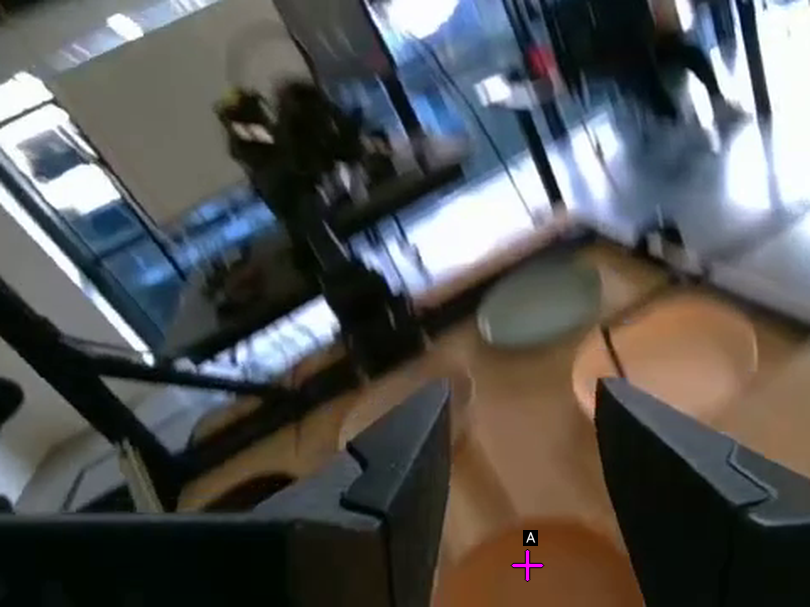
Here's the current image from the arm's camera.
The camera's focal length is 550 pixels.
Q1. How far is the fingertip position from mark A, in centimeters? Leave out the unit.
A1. 40.5

